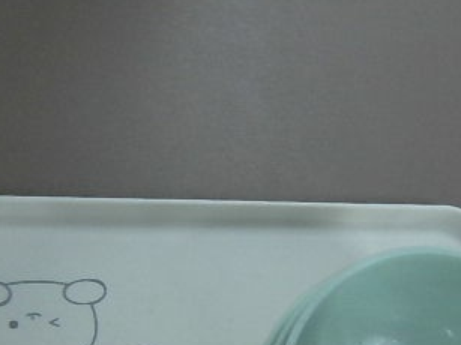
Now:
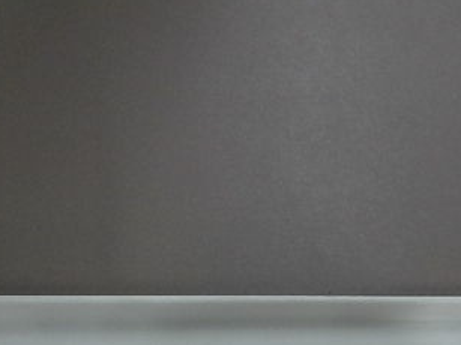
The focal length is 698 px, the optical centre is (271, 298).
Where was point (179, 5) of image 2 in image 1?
out of view
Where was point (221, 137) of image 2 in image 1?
[195, 79]
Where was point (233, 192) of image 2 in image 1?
[206, 123]
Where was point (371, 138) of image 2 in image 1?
[310, 83]
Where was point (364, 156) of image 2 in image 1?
[305, 97]
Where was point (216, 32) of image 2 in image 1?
out of view
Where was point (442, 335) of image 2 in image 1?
[364, 234]
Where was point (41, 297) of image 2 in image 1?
[66, 200]
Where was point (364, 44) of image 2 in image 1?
[304, 7]
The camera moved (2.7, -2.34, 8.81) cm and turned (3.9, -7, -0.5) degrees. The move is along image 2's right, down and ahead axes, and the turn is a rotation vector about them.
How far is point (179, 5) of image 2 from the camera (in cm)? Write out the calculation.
In image 1: out of view, so can't triangulate
Depth ≈ 29.8 cm
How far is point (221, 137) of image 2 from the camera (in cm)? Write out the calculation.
In image 1: (195, 79)
Lens distortion: small
With the camera's turn undone = (195, 79) rotated by (-3.9, 7, 0.5) degrees = (283, 131)
Parallax in x = 283 − 221 = 62 px
Pixels from centre = 283 − 271 = 12 px
Depth = (focal length × move right − pixels from centre × move ahead) / parallax = (698 × 2.7 − 12 × 8.81) / 62 = (1884.6 − 105.72) / 62 = 1778.88 / 62 = 28.7 cm
